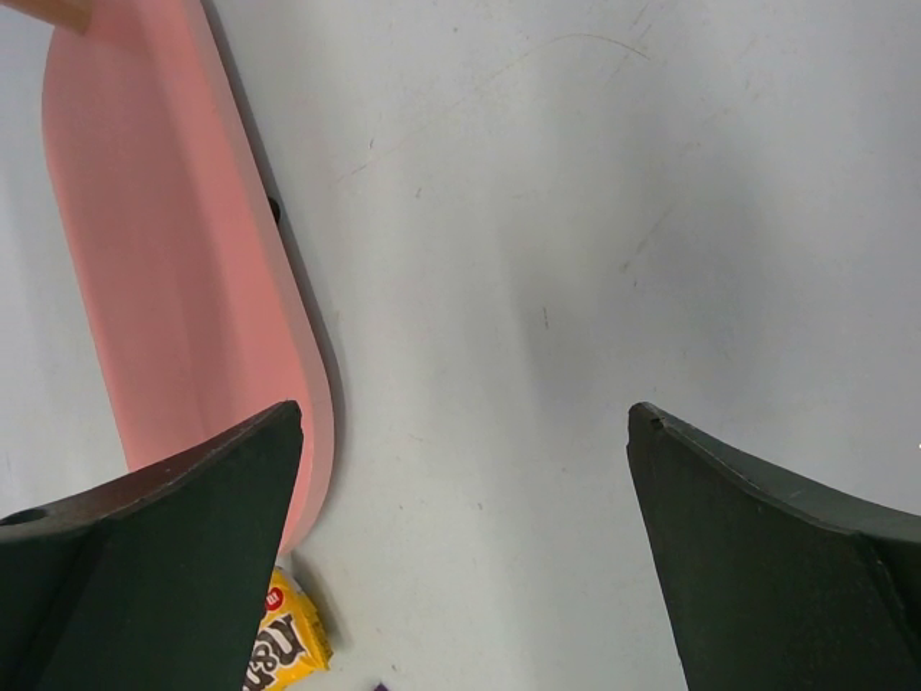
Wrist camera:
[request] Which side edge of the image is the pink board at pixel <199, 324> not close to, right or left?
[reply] Right
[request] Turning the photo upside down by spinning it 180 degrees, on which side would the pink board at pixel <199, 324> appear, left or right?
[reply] Right
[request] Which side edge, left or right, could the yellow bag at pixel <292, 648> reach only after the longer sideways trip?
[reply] Right
